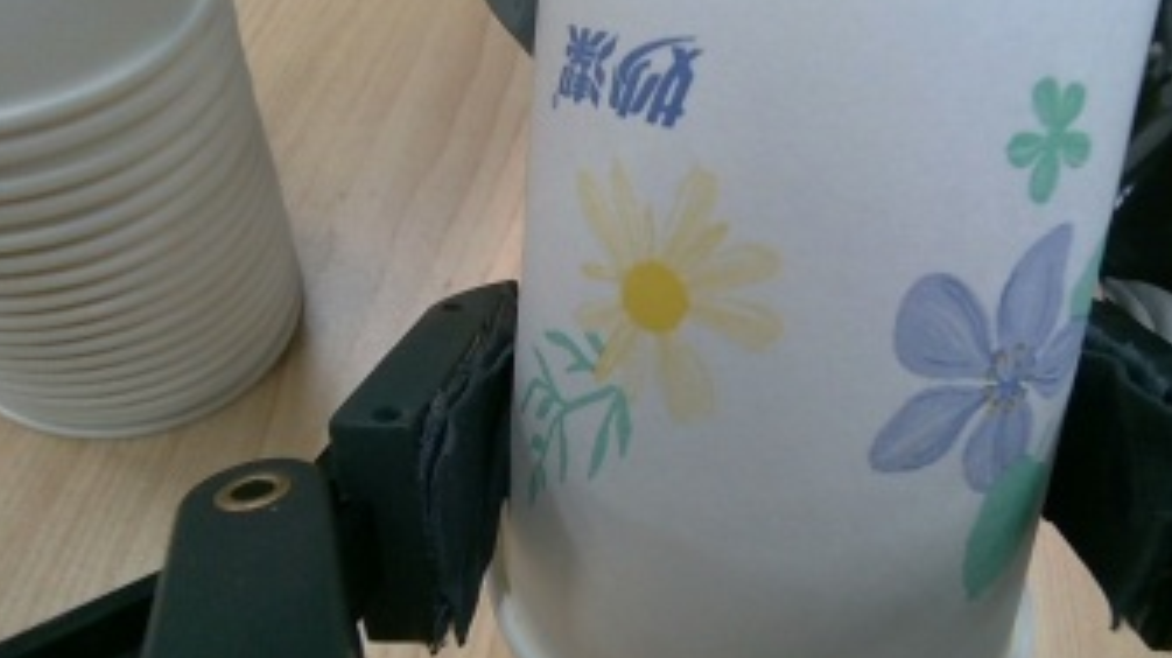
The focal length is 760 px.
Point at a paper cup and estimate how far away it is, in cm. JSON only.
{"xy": [837, 78], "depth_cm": 4.9}
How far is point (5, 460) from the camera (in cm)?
16.0
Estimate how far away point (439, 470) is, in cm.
6.7
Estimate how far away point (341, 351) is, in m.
0.192
